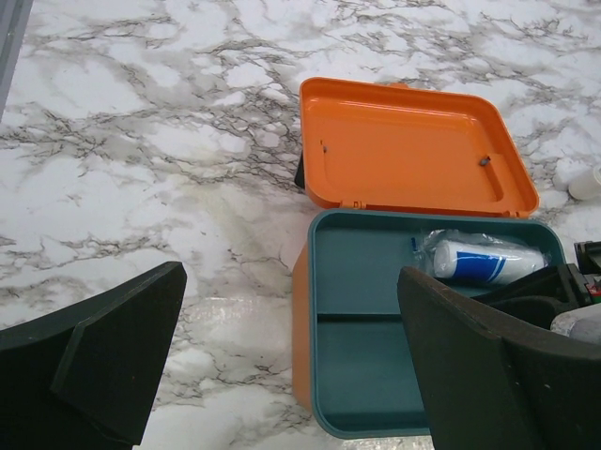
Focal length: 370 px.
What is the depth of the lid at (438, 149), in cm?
37.0
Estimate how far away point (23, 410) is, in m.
0.066
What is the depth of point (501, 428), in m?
0.071
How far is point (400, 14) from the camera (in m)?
0.561
